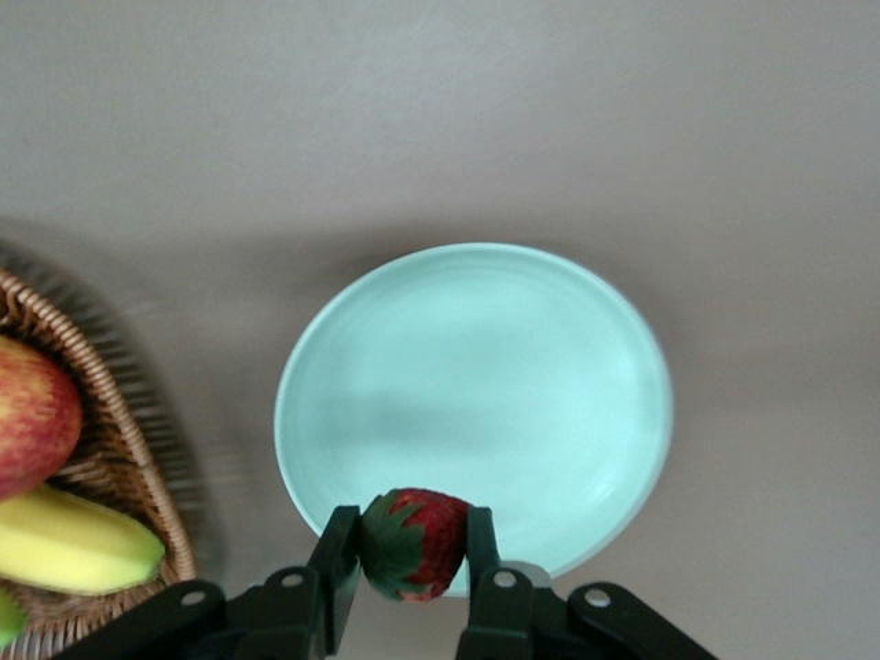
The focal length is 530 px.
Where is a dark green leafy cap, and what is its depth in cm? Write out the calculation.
Position in the image: (413, 541)
Opposite edges: (389, 493), (394, 598)
Span in the image = √((394 − 389)² + (598 − 493)²) = 105 px
Actual span ≈ 2.7 cm
Depth = focal length × actual span / span in the image = 530 × 2.7 / 105 = 13.6 cm
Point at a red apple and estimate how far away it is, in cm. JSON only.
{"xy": [28, 411], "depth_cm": 21.7}
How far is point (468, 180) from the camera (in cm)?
25.1
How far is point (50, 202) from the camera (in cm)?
24.1
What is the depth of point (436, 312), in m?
0.265
